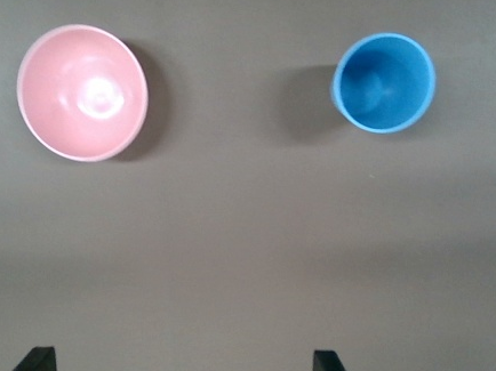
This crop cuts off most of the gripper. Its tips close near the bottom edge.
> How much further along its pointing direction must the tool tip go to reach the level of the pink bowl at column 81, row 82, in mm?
347 millimeters.
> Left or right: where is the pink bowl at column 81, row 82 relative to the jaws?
Left.
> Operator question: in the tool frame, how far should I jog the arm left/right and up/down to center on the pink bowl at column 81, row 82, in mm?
Left: 137 millimeters / up: 150 millimeters.
